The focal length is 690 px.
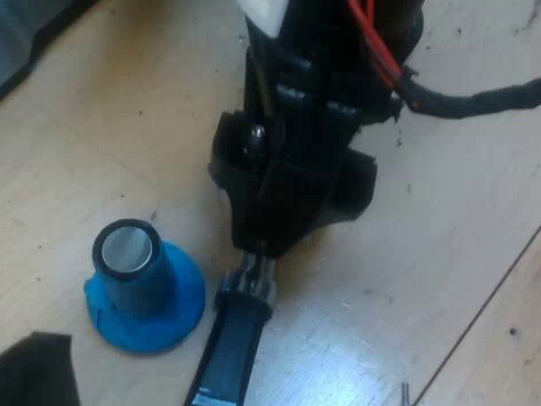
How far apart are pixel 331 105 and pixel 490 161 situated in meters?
0.17

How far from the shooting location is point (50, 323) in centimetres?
30.8

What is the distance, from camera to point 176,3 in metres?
0.38

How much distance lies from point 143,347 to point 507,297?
6.65 inches

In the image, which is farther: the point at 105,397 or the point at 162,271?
the point at 105,397

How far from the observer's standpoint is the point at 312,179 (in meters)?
0.21

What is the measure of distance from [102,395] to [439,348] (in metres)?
0.15

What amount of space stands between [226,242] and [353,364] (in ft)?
0.27

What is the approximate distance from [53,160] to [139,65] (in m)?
0.07

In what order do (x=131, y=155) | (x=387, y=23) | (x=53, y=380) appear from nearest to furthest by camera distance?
(x=53, y=380) → (x=387, y=23) → (x=131, y=155)

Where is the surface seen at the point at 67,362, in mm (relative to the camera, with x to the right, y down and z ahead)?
(-33, 26, 116)

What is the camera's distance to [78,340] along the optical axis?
0.31m

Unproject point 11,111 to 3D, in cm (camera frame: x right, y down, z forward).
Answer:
(-12.6, -4.5, 34.7)

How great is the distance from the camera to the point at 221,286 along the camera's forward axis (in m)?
0.30

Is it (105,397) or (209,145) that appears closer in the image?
(105,397)

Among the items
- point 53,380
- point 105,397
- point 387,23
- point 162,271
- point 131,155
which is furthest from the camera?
point 131,155

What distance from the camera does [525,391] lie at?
1.008ft

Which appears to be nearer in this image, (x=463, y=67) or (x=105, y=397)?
(x=105, y=397)

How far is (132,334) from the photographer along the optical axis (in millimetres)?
292

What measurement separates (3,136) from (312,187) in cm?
19.0

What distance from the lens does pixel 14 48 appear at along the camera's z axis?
1.079 feet

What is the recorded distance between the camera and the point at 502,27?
38.4cm

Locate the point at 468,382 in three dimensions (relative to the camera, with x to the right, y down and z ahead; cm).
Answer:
(8.9, 8.1, 30.8)
